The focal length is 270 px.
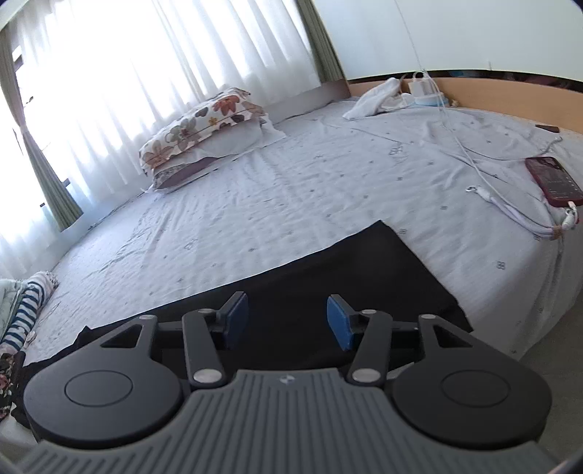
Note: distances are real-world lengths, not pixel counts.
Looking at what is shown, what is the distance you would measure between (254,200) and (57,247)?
6.004ft

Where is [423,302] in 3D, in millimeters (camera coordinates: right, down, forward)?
(147, 77, 264)

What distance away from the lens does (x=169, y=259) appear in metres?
0.64

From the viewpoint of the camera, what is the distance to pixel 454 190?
397 mm

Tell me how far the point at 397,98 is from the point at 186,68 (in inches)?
52.65

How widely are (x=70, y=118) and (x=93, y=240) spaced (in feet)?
3.16

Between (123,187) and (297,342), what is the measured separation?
76.00 inches

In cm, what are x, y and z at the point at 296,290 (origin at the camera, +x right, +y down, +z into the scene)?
(1.0, 8.1, 36.9)

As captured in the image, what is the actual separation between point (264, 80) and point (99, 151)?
1.28 meters

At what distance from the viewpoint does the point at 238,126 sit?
1.30m

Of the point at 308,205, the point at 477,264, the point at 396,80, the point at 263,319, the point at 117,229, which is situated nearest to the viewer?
the point at 477,264

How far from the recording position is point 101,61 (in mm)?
1258

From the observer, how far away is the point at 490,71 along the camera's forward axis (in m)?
0.55

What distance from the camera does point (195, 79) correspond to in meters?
1.51

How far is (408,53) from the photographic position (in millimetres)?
876

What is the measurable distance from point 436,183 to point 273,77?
1.58 metres

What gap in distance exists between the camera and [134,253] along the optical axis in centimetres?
79.9

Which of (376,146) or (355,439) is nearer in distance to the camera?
(355,439)

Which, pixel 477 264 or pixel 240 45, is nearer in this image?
pixel 477 264

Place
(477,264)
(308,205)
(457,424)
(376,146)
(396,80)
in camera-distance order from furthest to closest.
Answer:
(396,80), (376,146), (308,205), (477,264), (457,424)

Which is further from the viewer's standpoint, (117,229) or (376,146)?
(117,229)

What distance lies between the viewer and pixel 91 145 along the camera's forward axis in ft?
4.92

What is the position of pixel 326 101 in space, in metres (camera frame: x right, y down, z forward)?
(0.264, -0.933, 1.777)
